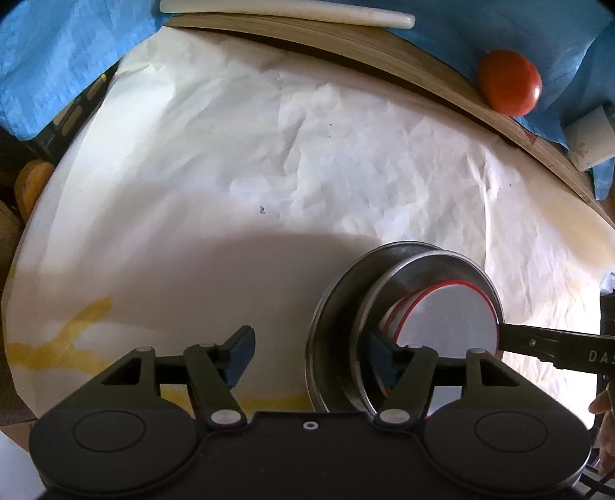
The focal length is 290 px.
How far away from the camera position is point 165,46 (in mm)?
190

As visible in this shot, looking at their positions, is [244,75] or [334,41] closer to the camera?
[334,41]

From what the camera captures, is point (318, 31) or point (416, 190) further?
point (416, 190)

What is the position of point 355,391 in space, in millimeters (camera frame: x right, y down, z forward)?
(28, 74, 156)

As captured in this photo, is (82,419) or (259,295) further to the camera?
(259,295)

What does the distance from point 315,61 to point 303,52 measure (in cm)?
1.7

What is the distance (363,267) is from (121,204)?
7.25 inches

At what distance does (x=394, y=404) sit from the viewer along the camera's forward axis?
64 mm

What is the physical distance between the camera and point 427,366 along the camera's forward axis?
85mm

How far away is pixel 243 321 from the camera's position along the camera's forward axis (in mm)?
196

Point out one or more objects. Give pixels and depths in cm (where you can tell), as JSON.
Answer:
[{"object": "blue cloth", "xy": [58, 58]}, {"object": "steel bowl", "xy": [431, 269], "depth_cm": 17.1}, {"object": "crumpled white paper", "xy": [269, 173], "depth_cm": 22.1}, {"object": "red tomato", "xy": [509, 83], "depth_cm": 17.5}, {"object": "white cup", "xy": [590, 142]}]

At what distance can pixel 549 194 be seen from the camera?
0.281 metres

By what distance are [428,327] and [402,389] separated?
9.5 centimetres

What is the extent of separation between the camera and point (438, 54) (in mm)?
209

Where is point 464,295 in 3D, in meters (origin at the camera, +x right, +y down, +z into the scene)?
(0.097, 0.019, 0.161)

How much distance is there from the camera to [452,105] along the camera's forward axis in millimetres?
257

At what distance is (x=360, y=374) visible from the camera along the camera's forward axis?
148mm

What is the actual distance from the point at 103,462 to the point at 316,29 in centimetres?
28.7
